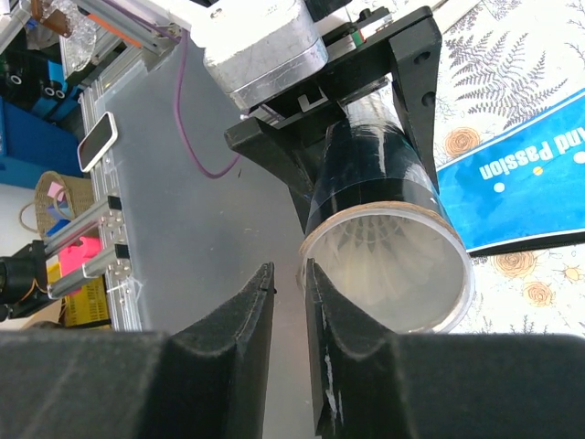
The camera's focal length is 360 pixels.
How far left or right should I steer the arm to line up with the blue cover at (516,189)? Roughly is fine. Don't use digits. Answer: Two hundred thirty-eight millimetres right.
